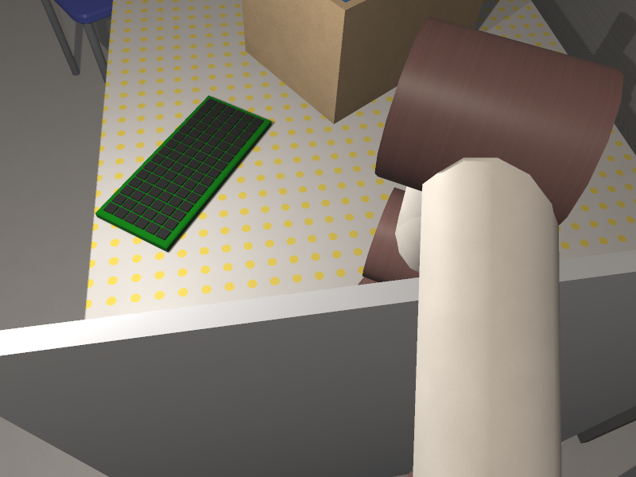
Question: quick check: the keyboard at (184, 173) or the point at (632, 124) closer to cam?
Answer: the keyboard at (184, 173)

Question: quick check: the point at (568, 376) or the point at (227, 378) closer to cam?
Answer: the point at (227, 378)

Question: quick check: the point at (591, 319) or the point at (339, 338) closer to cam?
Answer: the point at (339, 338)

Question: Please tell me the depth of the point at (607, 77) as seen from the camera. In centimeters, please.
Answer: 27.8 cm

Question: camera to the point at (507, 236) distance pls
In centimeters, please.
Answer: 27.5 cm

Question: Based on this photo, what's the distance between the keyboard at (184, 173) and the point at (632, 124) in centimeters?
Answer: 89.8 cm

